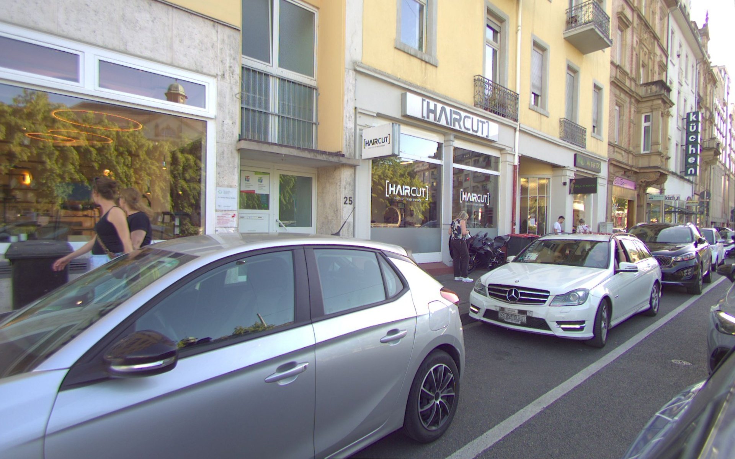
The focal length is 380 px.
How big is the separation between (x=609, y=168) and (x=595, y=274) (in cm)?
1598

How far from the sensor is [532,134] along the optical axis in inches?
512

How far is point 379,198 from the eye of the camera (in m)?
15.5

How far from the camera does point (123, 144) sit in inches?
464

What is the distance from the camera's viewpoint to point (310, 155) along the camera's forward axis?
7006 millimetres

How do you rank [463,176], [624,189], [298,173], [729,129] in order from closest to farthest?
[298,173]
[463,176]
[624,189]
[729,129]

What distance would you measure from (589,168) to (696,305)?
34.0ft

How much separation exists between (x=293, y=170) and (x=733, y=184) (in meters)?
69.9

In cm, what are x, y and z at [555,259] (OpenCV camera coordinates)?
(350, 61, 689)

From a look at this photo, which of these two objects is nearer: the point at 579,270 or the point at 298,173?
the point at 579,270

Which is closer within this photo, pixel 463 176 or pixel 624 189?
pixel 463 176

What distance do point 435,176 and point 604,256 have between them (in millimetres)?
4684

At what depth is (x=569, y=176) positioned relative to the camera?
15.1 m

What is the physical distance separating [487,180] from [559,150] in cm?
438

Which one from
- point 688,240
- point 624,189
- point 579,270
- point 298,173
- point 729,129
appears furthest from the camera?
point 729,129

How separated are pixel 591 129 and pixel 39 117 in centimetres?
1999

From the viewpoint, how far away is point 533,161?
15348mm

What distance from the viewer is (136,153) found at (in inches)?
392

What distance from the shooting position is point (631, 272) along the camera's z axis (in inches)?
222

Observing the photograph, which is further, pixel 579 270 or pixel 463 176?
pixel 463 176

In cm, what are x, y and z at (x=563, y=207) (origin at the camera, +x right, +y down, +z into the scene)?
(805, -69, 1526)

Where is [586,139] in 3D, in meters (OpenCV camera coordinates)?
(9.46, -3.50, 16.04)

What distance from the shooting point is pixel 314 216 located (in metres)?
8.30
